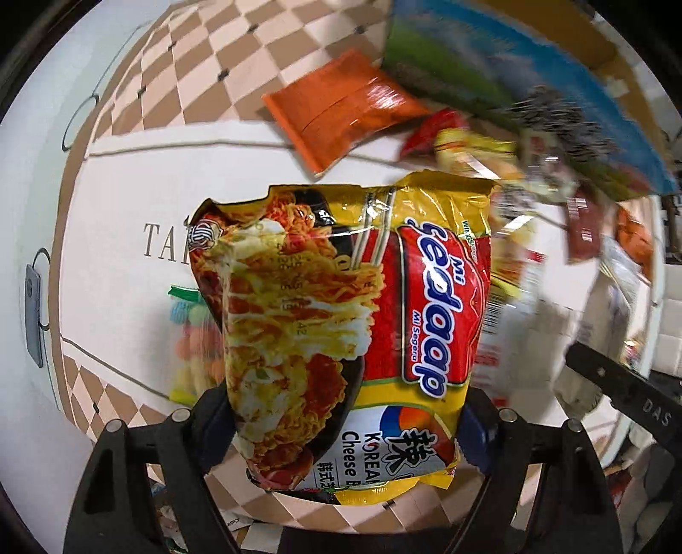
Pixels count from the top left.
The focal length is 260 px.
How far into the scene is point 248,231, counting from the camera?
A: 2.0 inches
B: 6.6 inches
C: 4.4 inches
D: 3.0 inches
D

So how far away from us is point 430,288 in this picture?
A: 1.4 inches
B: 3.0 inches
B

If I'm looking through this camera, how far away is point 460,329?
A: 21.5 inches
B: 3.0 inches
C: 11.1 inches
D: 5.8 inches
B

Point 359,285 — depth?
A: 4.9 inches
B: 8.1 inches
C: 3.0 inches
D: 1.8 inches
C

